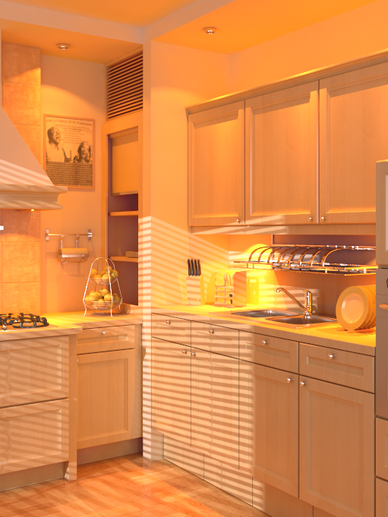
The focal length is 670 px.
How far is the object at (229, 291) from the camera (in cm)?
419.0
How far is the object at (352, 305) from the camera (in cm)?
310.5
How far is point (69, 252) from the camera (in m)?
4.478
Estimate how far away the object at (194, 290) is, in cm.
422.5
